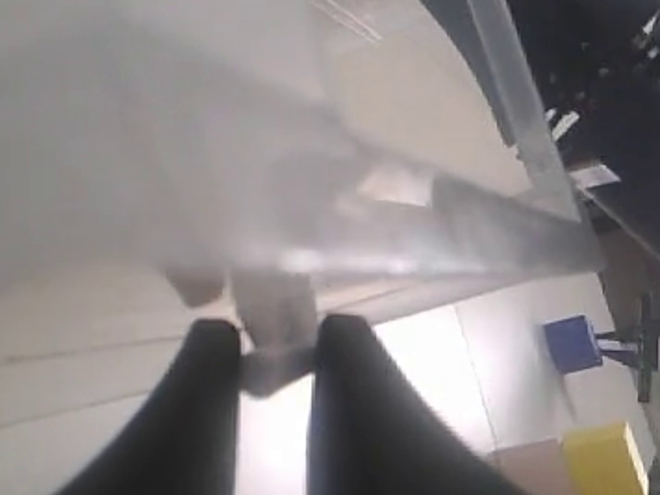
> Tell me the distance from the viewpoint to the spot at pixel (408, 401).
Approximately 9.8 centimetres
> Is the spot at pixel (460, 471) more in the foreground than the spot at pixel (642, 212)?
Yes
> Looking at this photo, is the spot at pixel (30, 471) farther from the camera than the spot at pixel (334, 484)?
Yes
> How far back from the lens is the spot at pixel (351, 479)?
Approximately 9.3 centimetres
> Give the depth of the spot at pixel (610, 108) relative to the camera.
Approximately 25.5 centimetres
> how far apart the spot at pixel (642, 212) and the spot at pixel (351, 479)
Approximately 20.8 centimetres
